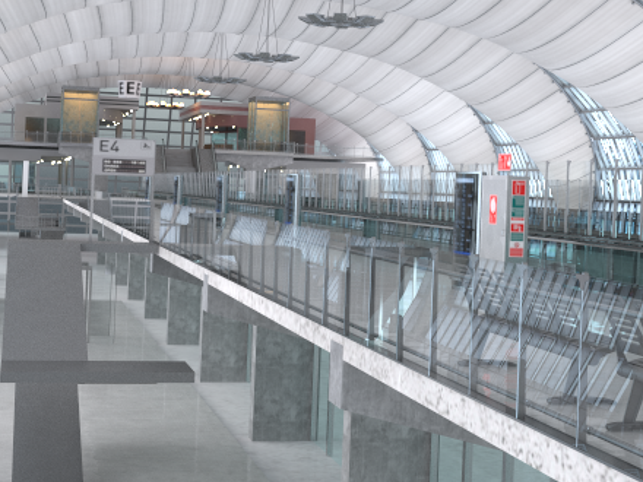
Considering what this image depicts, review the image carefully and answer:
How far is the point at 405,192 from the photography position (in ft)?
108

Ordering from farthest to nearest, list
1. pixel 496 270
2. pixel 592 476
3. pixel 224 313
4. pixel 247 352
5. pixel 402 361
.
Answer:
pixel 247 352 > pixel 224 313 > pixel 402 361 > pixel 496 270 > pixel 592 476

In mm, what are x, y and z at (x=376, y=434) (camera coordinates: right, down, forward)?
(1020, 3578, 24185)

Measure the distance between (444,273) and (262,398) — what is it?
23.9m

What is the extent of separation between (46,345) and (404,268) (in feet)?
53.6

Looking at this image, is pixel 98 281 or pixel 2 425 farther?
pixel 98 281

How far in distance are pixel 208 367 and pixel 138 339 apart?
35.8ft

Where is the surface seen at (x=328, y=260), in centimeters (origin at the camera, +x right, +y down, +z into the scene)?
(7, 21, 1430)

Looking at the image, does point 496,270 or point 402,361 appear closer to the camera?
point 496,270

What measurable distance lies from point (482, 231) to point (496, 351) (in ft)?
33.8

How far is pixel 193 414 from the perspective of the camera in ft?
121

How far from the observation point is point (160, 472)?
29439 millimetres

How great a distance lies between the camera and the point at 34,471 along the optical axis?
2731 centimetres

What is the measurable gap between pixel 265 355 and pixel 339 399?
20261 millimetres

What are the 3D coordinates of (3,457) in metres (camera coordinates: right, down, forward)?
(-7.34, 5.00, 30.40)

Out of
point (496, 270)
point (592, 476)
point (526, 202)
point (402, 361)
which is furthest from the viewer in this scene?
point (526, 202)

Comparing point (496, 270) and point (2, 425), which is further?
point (2, 425)

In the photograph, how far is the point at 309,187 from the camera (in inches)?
1739

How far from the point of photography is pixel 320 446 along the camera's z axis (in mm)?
33282

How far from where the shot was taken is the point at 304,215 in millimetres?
37614

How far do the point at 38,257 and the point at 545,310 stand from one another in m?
23.3

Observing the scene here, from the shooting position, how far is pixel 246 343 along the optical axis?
43.9 m

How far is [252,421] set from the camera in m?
33.9
